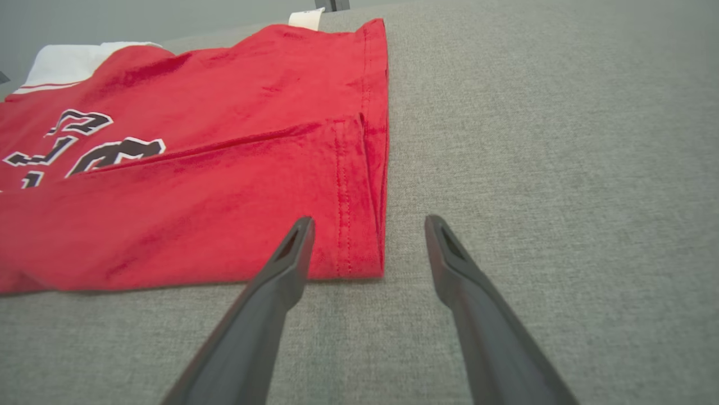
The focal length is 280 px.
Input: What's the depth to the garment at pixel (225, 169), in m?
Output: 0.166 m.
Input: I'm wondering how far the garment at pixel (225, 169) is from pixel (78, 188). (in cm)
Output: 10.3 cm.
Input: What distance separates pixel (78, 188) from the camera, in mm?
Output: 172 mm.
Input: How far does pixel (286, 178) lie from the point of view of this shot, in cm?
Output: 15.5 cm.
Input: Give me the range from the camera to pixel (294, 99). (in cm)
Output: 19.9 cm.
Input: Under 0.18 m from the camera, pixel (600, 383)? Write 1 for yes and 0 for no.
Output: 1
